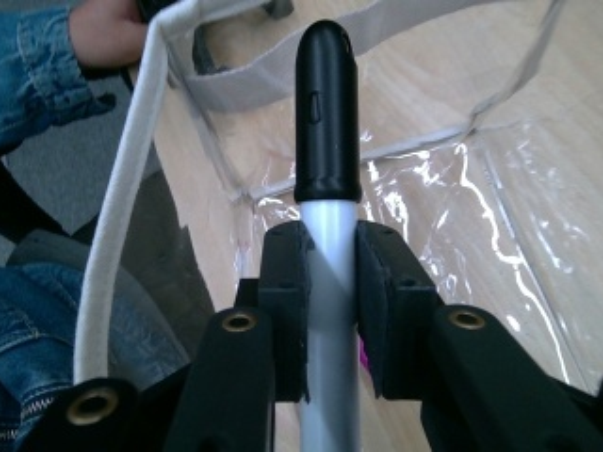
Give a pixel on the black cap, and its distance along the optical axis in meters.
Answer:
[328, 142], 0.104 meters

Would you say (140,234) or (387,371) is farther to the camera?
(140,234)

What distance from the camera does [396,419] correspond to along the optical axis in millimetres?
283

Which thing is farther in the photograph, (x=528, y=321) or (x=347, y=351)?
(x=528, y=321)

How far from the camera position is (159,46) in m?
0.14

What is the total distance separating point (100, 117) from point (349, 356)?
4.089 feet

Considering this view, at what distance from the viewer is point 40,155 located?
1.13m

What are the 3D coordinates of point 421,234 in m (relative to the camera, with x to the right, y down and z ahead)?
(0.093, 0.007, 0.319)

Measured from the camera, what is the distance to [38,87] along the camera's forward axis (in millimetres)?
356

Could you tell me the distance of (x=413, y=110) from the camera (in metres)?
0.35

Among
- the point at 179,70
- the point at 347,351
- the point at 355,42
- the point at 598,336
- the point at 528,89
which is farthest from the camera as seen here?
the point at 528,89

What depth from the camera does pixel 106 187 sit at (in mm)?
1075

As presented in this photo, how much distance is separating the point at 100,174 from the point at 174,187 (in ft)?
2.82

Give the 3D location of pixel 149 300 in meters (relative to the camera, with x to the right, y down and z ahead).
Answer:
(-0.144, 0.071, 0.385)

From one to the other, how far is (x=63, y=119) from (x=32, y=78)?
46mm

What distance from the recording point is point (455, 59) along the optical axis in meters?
0.36

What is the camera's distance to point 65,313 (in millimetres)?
340

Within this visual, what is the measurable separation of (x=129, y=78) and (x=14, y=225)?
278 millimetres
